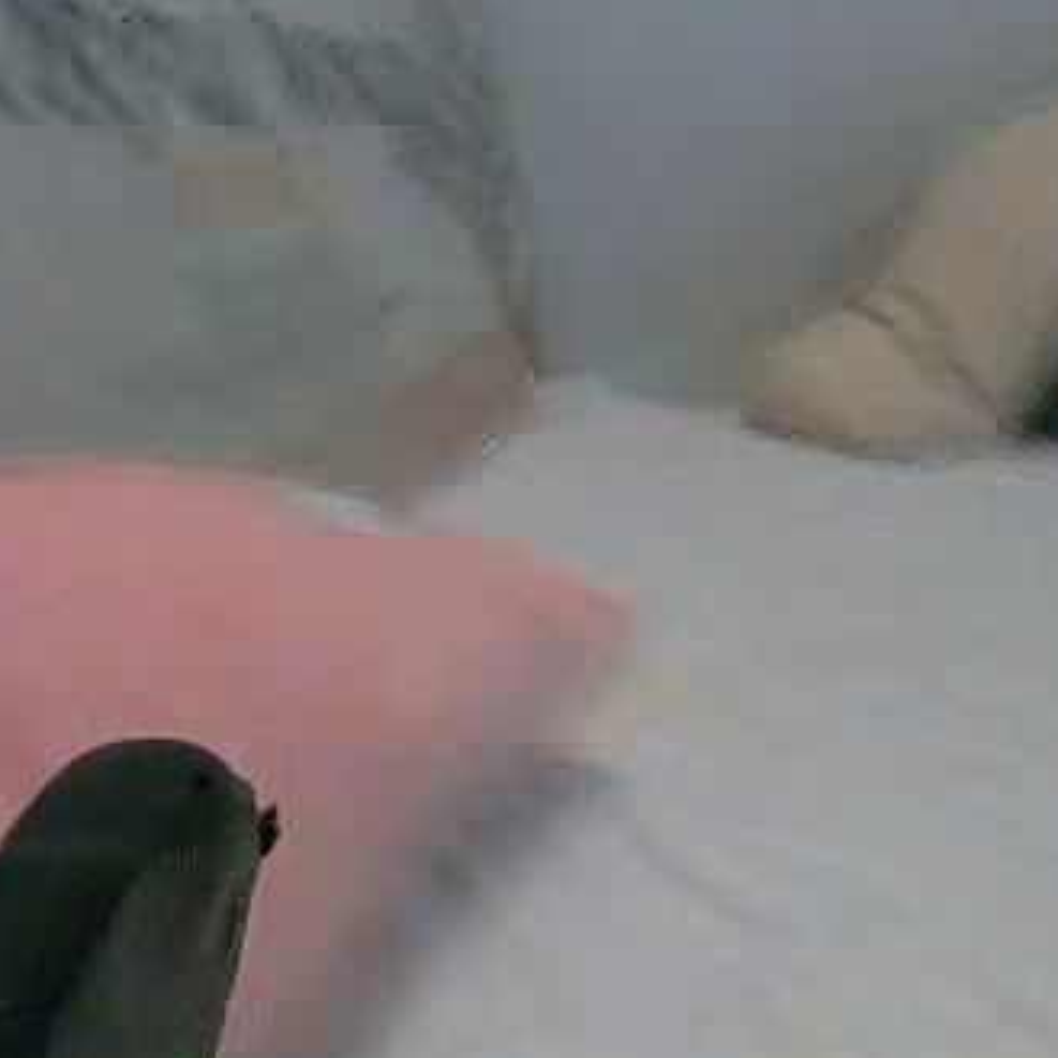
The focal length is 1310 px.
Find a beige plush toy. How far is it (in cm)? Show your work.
Position in the image: (1053, 255)
Edge pixels: (1026, 411), (1036, 118)
Size in pixels = sqrt((1036 - 1026)^2 + (411 - 118)^2) = 293 px
Physical size: about 21.9 cm
Depth = focal length * physical size / size in pixels = 1310 * 21.9 / 293 = 97.9 cm
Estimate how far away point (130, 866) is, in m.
0.08
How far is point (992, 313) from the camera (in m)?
0.98
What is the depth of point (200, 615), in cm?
32.7
